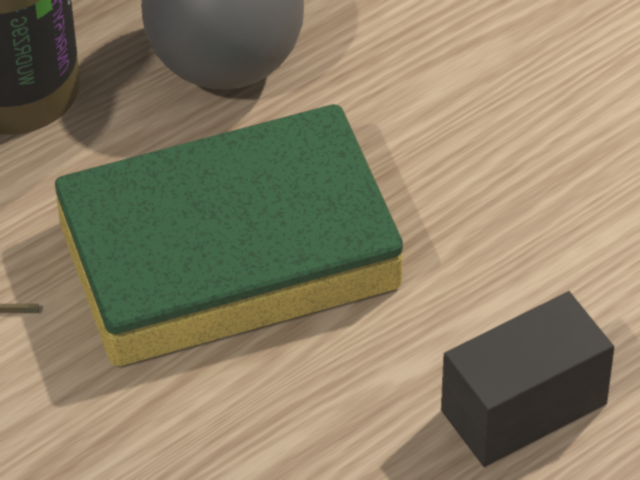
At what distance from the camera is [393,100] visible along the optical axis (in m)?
0.992

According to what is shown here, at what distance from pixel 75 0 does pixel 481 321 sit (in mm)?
203

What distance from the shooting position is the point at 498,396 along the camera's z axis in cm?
87.5

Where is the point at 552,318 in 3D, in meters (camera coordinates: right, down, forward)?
(0.074, 0.025, 0.893)

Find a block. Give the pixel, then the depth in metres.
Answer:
[526, 378], 0.879 metres

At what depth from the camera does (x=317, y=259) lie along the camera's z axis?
91.8 cm

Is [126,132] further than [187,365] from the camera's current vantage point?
Yes

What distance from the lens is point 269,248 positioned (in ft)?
3.021

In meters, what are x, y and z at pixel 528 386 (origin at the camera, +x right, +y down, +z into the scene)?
(0.065, 0.046, 0.877)

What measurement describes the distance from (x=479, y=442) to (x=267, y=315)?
0.086m

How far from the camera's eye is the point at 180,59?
966 mm

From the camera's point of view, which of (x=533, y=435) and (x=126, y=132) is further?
(x=126, y=132)

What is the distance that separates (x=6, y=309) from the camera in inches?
36.78

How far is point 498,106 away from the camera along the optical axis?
38.98 inches

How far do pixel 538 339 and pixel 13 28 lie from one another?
0.207 m

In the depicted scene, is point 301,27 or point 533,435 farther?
point 301,27

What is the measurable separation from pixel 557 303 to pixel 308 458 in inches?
3.69

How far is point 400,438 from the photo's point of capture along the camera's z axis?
2.968 feet
